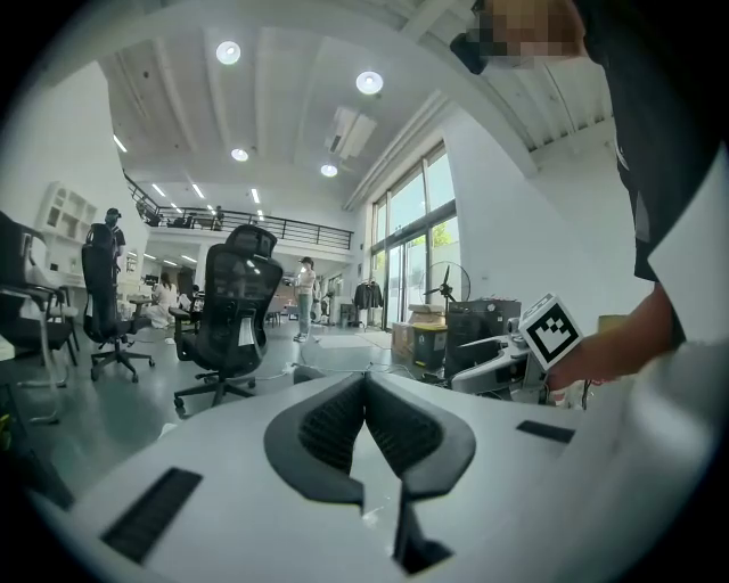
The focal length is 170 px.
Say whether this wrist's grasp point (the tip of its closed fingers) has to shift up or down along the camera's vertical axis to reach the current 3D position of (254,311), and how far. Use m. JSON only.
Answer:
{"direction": "down", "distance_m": 0.076}

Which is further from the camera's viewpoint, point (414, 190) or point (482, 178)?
point (414, 190)

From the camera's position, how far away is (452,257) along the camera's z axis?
10.075ft

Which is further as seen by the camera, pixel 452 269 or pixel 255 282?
pixel 452 269

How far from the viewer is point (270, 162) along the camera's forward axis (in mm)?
5179

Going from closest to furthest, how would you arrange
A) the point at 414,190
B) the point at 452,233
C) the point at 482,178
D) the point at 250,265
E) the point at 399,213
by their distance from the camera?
the point at 250,265, the point at 482,178, the point at 452,233, the point at 414,190, the point at 399,213

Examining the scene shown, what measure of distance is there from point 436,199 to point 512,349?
164.11 inches

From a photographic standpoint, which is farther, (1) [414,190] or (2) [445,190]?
(1) [414,190]

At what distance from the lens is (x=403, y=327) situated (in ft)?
8.93

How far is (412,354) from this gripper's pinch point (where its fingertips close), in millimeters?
2501

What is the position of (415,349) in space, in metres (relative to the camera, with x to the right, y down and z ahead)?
(0.739, 0.837, 2.306)

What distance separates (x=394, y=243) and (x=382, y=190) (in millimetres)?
2150

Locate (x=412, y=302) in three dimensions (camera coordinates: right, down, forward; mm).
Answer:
(1211, 302, 4067)

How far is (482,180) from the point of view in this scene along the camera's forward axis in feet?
6.95

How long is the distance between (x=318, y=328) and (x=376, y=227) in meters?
4.04

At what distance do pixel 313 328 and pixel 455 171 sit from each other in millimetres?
5102

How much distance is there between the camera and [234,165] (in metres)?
4.66

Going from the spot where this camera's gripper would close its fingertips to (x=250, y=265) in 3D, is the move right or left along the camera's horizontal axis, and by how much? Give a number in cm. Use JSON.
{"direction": "left", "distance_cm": 64.7}

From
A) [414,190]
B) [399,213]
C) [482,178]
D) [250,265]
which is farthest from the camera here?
[399,213]

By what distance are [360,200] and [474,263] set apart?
5382 mm

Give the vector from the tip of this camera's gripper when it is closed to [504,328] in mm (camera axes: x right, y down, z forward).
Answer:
(1209, 281, 1117)

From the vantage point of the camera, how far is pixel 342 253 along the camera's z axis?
21.694 ft

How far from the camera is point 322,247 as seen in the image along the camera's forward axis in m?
6.26

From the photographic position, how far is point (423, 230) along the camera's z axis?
378.6 centimetres

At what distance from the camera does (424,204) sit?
12.316 feet

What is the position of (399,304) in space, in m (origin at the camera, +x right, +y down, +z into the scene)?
(0.966, 0.392, 4.500)

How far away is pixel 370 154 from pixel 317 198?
9.018 feet
